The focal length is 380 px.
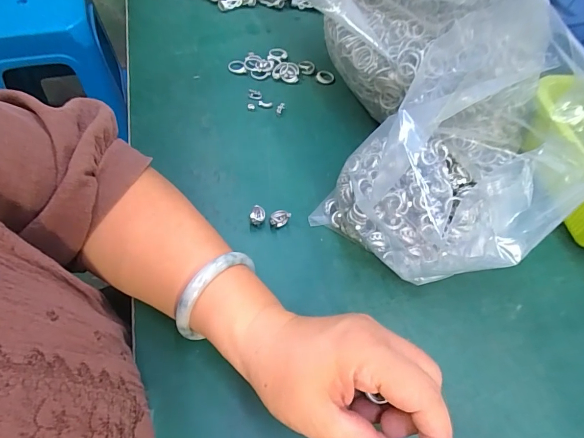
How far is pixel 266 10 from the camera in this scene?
547mm

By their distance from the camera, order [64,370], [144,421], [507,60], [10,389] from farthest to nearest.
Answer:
1. [507,60]
2. [144,421]
3. [64,370]
4. [10,389]

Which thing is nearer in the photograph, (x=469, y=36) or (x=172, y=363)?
(x=172, y=363)

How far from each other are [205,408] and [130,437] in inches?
2.44

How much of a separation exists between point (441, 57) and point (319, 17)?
0.291 meters

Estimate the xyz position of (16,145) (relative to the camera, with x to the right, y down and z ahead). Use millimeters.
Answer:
(-159, -42, 213)

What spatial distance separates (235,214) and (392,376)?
21.0 cm

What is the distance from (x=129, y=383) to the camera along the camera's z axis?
0.224 m

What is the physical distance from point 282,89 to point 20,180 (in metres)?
0.310

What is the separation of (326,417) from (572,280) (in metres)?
0.297

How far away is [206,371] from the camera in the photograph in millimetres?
273

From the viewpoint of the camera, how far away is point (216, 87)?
1.445ft

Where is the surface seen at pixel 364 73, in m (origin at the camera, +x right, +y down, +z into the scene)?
(0.068, -0.139, 0.362)

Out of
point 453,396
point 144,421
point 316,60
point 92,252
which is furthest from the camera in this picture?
point 316,60

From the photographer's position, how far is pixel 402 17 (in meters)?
0.342

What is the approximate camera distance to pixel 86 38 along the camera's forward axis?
0.902 m

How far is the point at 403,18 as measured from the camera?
34.2 centimetres

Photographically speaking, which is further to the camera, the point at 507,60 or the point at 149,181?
the point at 507,60

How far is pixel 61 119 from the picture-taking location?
246 mm

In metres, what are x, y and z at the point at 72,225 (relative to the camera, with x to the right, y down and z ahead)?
(-0.142, 0.004, 0.240)

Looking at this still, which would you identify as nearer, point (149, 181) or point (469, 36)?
point (149, 181)

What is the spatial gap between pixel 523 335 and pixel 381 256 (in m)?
0.139

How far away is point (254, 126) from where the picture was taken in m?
0.416
